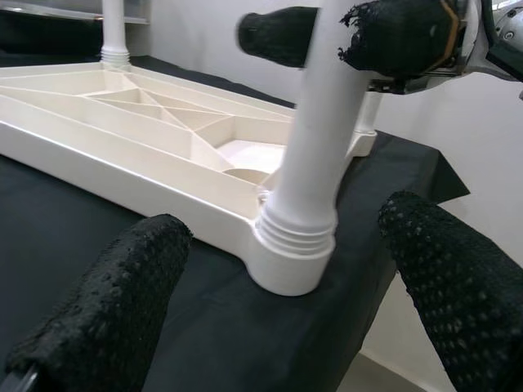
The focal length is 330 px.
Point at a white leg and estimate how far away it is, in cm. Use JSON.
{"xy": [115, 53], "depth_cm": 61.0}
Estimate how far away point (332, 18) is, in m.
0.166
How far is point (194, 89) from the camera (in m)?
0.556
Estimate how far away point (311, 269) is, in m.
0.237
